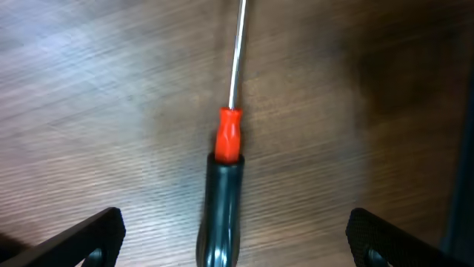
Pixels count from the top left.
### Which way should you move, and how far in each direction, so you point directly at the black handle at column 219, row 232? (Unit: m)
0.008 to the left / 0.022 down

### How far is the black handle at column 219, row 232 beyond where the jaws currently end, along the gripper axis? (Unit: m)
0.013

